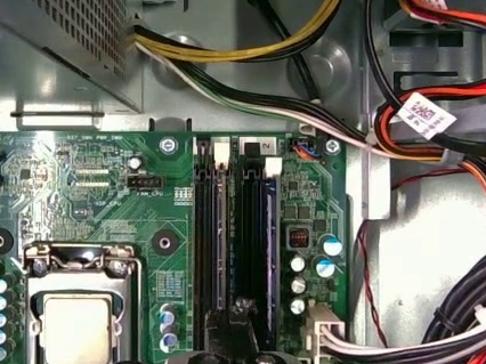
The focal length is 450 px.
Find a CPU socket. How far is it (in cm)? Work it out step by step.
Location: (83, 288)
Opposite edges: (26, 317), (138, 317)
Apparent size = 138 - 26 = 112 px
Actual size ≈ 4.9 cm
Distance = focal length × actual size / apparent size = 450 × 4.9 / 112 = 19.7 cm
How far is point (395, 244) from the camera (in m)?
0.212
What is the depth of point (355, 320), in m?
0.205
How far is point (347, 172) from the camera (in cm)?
20.6
